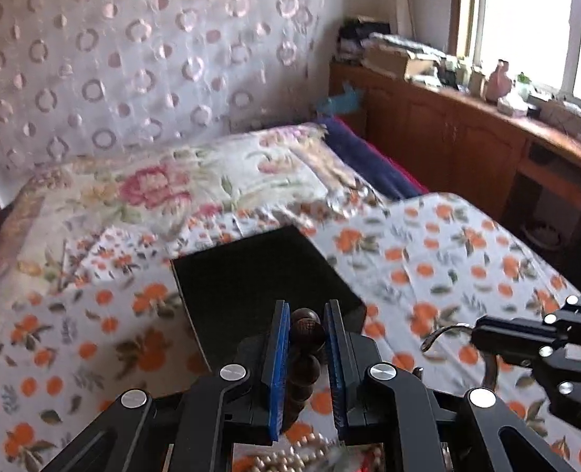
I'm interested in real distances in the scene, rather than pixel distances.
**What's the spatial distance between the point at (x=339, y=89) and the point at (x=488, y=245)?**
I'd say 1.974 m.

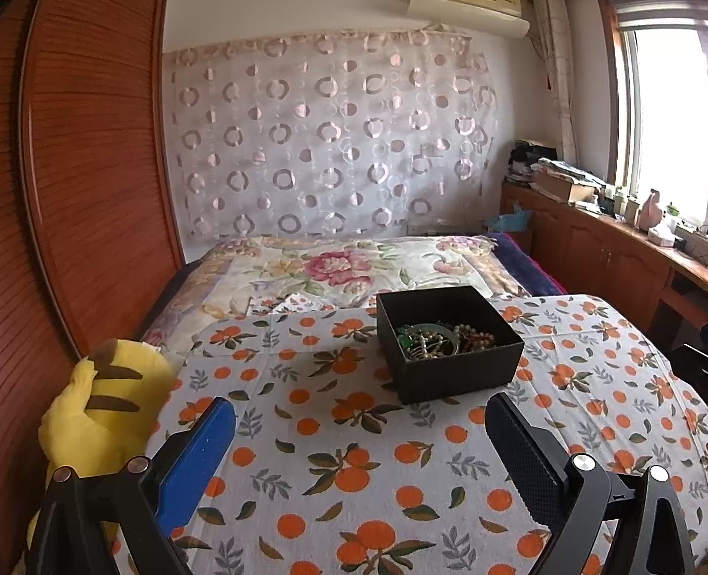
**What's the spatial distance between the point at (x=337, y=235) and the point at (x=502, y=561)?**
I'd say 2.174 m.

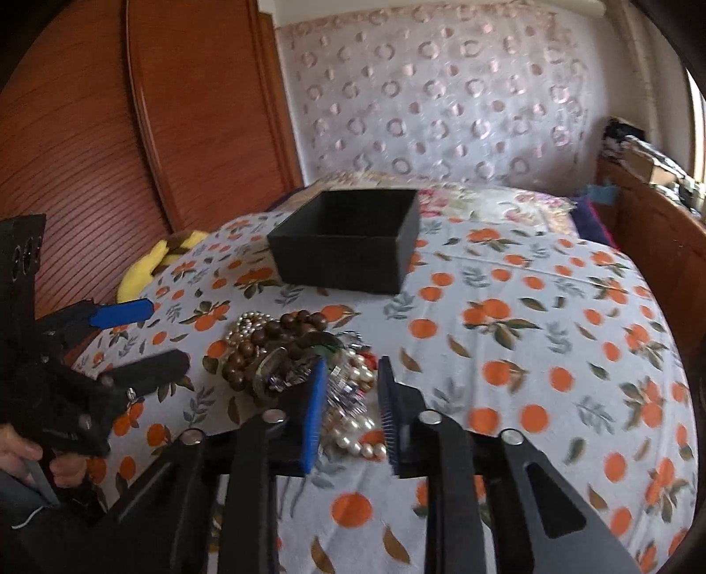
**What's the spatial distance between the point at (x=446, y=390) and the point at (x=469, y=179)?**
I'd say 2.080 m.

